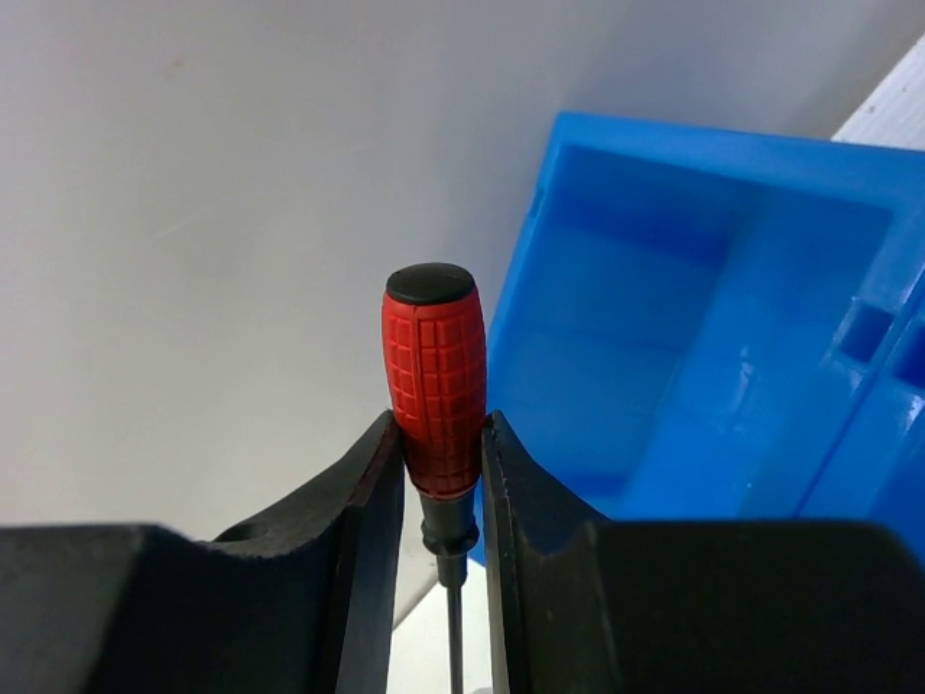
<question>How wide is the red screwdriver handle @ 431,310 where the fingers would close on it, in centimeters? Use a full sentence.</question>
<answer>The red screwdriver handle @ 431,310 has a width of 2.2 cm.</answer>
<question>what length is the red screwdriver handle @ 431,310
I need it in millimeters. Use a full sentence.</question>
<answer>Tip to tip, the red screwdriver handle @ 431,310 measures about 57 mm.</answer>
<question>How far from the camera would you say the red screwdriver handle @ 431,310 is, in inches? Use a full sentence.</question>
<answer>The camera is separated from the red screwdriver handle @ 431,310 by 4.7 in.</answer>
